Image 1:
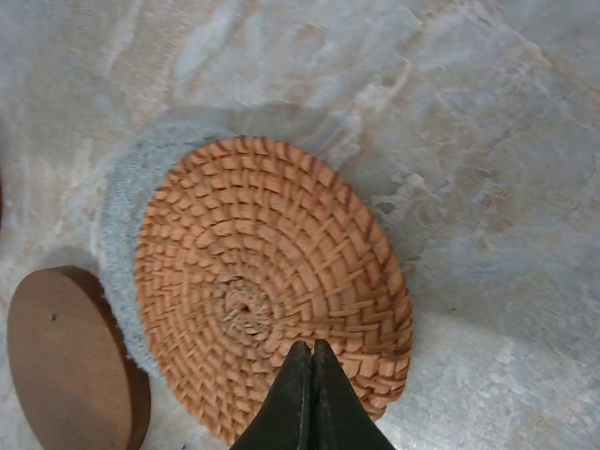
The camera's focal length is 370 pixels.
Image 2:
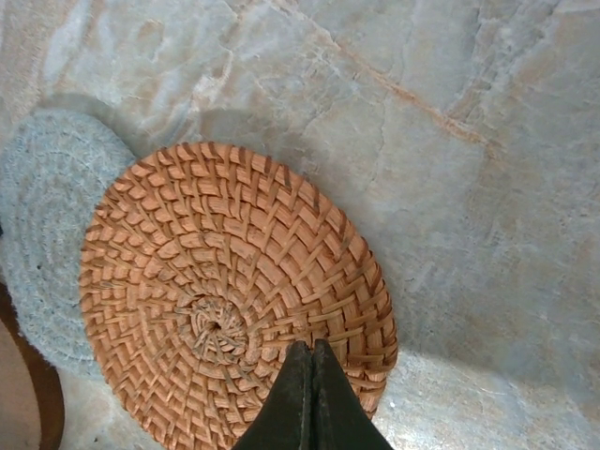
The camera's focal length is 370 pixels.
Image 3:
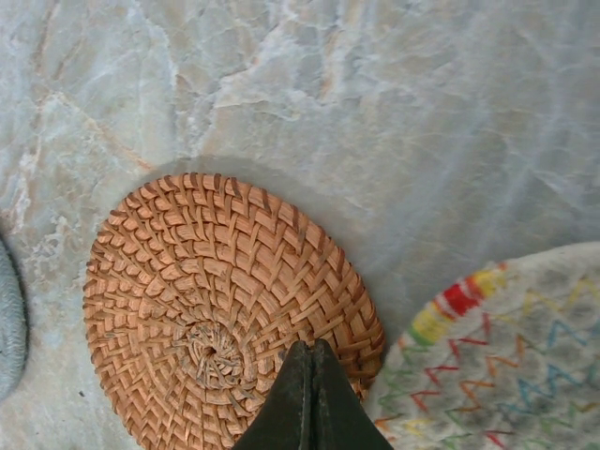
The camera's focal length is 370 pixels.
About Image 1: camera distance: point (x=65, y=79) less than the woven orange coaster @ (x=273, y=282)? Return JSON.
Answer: {"estimate": false}
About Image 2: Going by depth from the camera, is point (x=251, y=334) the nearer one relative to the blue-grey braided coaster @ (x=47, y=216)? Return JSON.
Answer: {"estimate": true}
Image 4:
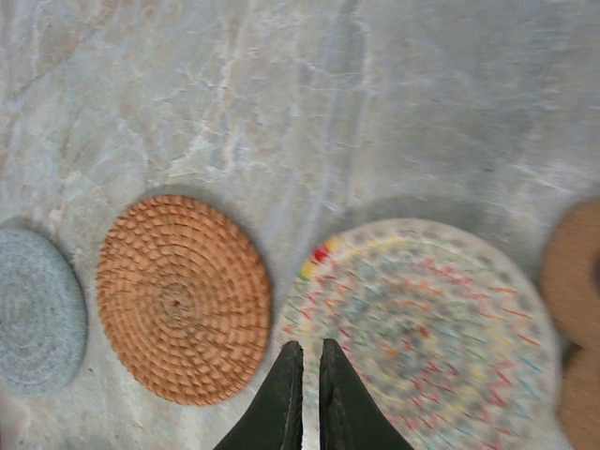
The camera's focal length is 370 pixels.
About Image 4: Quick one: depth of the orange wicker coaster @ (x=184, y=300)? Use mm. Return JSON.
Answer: {"estimate_mm": 181}
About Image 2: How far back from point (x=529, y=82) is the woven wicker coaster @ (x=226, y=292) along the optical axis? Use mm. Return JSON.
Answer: {"estimate_mm": 35}
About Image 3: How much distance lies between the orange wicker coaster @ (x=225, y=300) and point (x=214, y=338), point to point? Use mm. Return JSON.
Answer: {"estimate_mm": 14}
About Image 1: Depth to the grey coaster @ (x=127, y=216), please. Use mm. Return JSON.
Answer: {"estimate_mm": 153}
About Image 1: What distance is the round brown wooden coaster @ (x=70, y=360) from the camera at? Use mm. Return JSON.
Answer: {"estimate_mm": 179}
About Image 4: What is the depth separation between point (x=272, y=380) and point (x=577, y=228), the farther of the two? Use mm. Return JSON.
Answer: {"estimate_mm": 49}
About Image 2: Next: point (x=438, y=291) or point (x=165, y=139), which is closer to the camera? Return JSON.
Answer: {"estimate": "point (x=438, y=291)"}
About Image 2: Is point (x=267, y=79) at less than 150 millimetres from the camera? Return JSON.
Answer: {"estimate": true}
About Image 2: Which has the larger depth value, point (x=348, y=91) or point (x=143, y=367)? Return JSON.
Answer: {"estimate": "point (x=143, y=367)"}
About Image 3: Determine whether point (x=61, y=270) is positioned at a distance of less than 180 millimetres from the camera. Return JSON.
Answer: {"estimate": true}
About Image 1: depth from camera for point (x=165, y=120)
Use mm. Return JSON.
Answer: {"estimate_mm": 147}
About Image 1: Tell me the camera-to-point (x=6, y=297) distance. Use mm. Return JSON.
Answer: {"estimate_mm": 231}
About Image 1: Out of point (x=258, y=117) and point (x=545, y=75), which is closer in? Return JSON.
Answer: {"estimate": "point (x=545, y=75)"}
